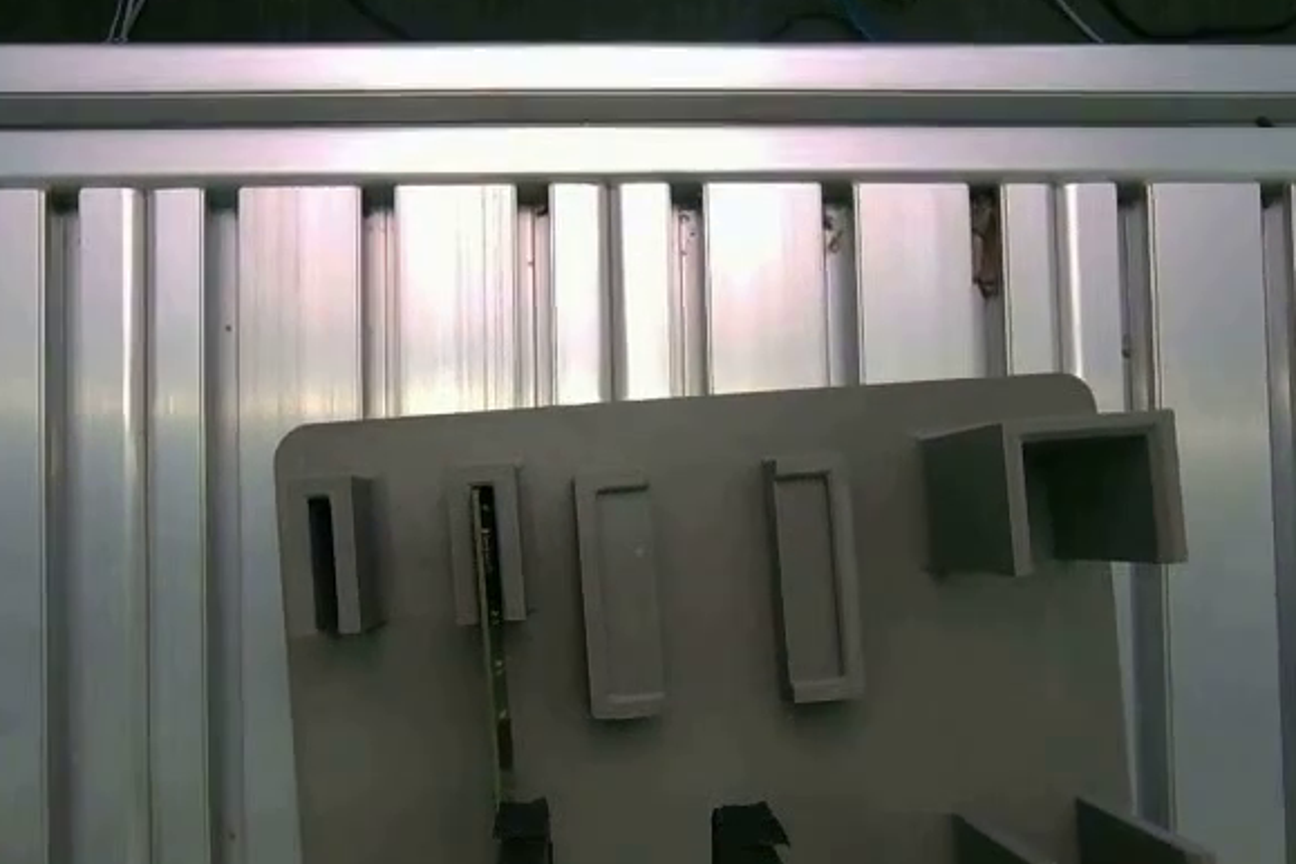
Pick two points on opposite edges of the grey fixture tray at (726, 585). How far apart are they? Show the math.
Real size ≈ 20.5 cm
Edge pixels: (296, 738), (1118, 681)
Apparent size = √((1118 − 296)² + (738 − 681)²) = 824 px
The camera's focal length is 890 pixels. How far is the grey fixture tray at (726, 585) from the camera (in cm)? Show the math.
Depth = focal length × real size ÷ apparent size = 890 × 20.5 ÷ 824 = 22.1 cm
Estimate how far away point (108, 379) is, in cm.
22.3
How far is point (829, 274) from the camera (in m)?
0.233
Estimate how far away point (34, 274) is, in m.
0.222
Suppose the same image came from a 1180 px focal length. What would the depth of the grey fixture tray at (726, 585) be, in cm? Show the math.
Depth = focal length × real size ÷ apparent size = 1180 × 20.5 ÷ 824 = 29.4 cm
